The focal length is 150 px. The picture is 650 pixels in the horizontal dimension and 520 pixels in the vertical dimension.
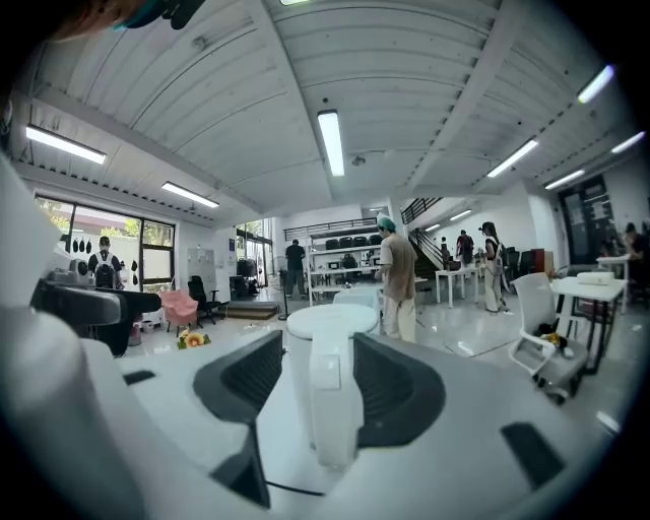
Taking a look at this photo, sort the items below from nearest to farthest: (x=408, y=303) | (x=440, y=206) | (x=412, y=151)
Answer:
(x=408, y=303)
(x=412, y=151)
(x=440, y=206)

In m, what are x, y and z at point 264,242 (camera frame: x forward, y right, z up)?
(5.389, -1.962, 0.640)

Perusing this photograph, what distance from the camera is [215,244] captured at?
14.113 feet

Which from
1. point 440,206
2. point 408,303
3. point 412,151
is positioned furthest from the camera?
point 440,206

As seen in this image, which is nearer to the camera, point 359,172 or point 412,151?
point 412,151

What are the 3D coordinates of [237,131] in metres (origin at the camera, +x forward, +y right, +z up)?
(1.437, -1.009, 1.595)

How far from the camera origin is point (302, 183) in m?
2.92

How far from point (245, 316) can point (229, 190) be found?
9.377 feet

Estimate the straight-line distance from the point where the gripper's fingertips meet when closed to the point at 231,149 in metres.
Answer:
2.60

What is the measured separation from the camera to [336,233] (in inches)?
124.71

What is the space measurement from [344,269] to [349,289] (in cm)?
71.6

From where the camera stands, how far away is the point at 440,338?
154.8cm

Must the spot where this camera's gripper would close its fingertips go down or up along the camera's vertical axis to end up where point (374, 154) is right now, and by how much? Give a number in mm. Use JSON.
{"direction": "up", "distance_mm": 1767}

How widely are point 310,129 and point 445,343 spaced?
9.803 feet

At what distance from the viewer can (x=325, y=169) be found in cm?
230.8

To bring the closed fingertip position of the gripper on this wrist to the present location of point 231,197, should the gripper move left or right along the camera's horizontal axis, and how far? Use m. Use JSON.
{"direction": "left", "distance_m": 1.788}

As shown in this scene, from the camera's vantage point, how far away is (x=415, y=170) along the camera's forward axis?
2.46 m

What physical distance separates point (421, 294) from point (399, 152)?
289.0 centimetres

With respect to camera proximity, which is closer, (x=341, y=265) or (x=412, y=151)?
(x=412, y=151)

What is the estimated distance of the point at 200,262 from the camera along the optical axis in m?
3.57

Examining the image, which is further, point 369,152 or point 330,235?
point 330,235

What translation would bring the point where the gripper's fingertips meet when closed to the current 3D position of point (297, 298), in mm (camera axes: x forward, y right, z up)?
(3947, -573, -984)

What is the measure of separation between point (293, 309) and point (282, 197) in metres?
2.75

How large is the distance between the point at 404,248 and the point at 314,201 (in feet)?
8.82

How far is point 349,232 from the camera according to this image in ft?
10.32

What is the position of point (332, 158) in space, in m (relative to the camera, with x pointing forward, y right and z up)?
(1.773, 0.183, 1.308)

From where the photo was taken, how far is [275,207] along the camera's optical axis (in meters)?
3.81
